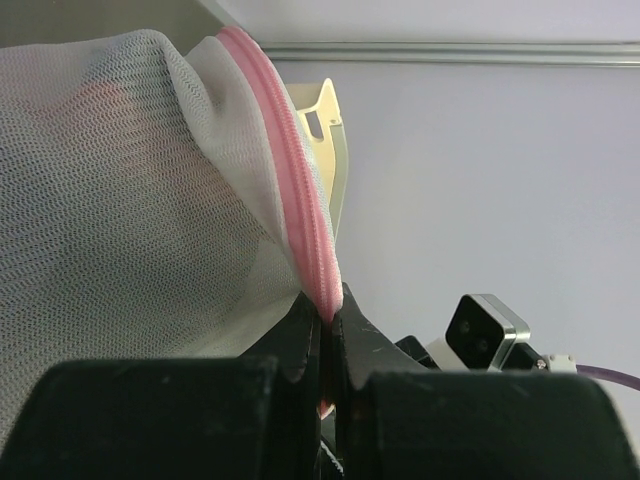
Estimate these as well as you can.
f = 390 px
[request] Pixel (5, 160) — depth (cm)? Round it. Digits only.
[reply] 13
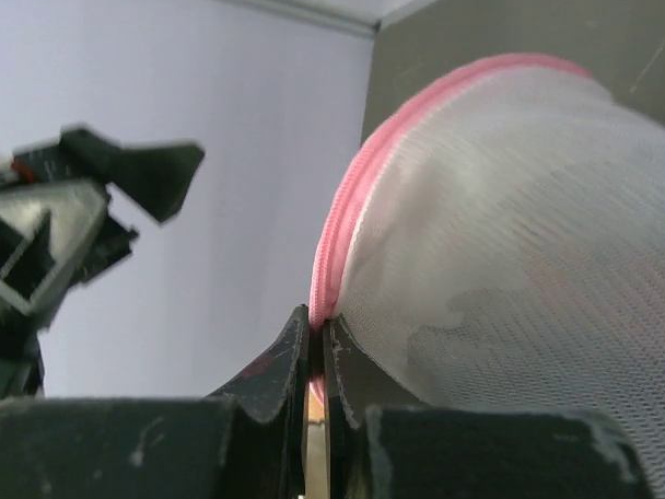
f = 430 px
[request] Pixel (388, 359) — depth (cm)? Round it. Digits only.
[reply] 13
